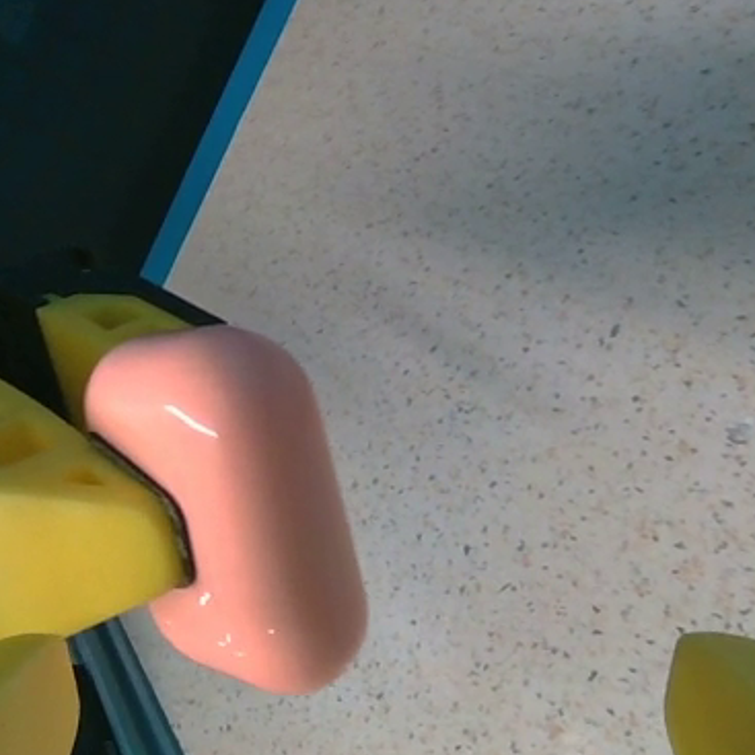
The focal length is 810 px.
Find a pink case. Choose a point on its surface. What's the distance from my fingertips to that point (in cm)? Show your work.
Where the fingertips would meet: pixel (368, 673), depth ≈ 9.3 cm
Pink case: pixel (210, 408), depth ≈ 11.0 cm
Forward = object depth - fingertip depth = 11.0 - 9.3 = 1.7 cm
Right of the fingertips ≈ -2.1 cm
Down from the fingertips ≈ -3.0 cm
Straight-line distance = √(forward² + right² + down²) = √(1.7² + (-2.1)² + (-3.0)²) = 4.0 cm
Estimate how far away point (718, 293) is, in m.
0.279
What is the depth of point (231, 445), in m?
0.110
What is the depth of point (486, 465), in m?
0.333
